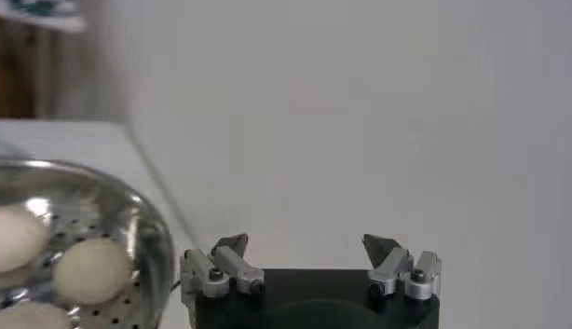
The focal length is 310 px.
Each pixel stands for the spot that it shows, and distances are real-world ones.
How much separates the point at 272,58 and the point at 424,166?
0.916ft

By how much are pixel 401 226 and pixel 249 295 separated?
9.74 inches

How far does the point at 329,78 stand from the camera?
0.40m

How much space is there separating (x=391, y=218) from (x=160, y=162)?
0.62 meters

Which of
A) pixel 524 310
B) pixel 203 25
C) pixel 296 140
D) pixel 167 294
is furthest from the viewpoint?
pixel 203 25

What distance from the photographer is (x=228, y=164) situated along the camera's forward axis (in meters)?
0.58

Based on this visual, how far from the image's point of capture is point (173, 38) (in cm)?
69.8

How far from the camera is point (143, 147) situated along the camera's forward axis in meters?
0.80

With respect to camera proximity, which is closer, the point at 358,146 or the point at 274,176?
the point at 358,146

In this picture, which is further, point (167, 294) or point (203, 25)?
point (203, 25)

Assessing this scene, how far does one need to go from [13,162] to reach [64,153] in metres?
0.34

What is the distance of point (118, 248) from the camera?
35.5 cm

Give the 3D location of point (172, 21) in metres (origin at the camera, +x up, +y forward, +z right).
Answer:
(0.322, 0.696, -0.256)

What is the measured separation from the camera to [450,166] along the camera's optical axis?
11.76 inches

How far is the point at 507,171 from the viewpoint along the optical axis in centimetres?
26.5

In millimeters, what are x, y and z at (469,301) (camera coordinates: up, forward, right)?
(-136, 295, 183)

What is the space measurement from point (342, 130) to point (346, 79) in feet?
0.20

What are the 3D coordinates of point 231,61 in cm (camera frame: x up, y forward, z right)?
(18.4, 54.7, -9.7)

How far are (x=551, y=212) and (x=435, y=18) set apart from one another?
0.20 m

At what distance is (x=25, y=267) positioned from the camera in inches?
13.34

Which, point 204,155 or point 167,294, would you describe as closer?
point 167,294

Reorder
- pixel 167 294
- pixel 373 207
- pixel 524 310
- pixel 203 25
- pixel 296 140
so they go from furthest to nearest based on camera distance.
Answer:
pixel 203 25, pixel 296 140, pixel 373 207, pixel 167 294, pixel 524 310

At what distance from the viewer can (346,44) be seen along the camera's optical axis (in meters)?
0.38
